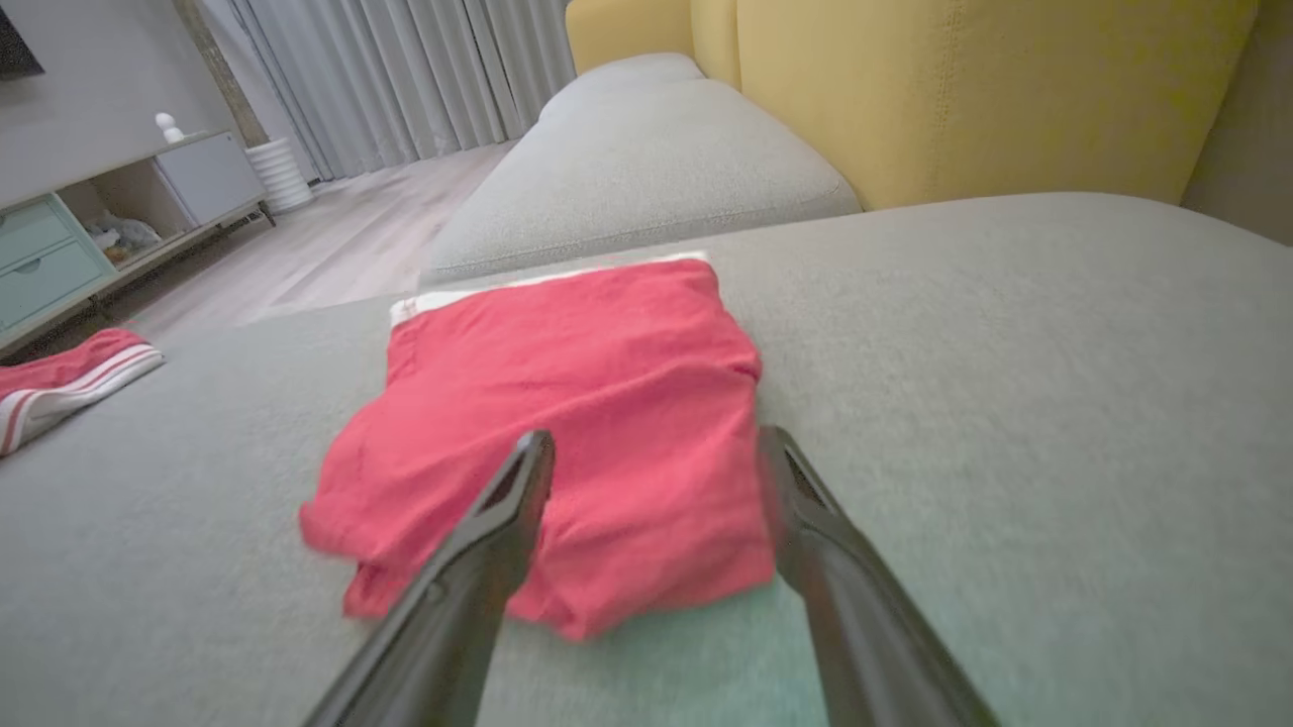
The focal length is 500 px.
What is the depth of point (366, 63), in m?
3.134
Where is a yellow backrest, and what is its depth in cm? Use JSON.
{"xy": [958, 99], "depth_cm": 45.0}
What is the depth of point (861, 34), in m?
0.550
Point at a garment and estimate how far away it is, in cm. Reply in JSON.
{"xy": [603, 356], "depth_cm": 19.6}
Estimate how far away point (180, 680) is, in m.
0.170
